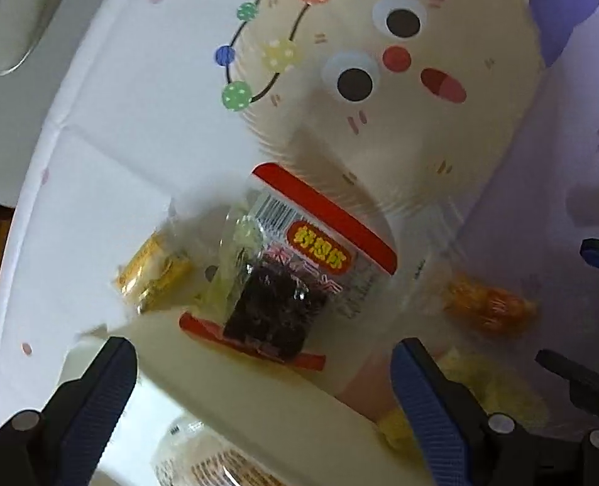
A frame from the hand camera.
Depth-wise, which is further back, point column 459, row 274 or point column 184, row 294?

Point column 184, row 294

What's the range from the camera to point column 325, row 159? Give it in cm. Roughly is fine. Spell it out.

Nineteen centimetres

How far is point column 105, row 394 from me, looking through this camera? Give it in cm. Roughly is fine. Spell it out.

Nine centimetres

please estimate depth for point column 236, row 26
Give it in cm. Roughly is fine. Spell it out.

Nineteen centimetres

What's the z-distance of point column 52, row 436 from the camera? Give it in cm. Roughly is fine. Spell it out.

Six centimetres

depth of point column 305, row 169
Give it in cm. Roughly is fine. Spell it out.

Nineteen centimetres

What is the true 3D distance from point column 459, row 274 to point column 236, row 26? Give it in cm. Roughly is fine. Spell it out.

Eighteen centimetres

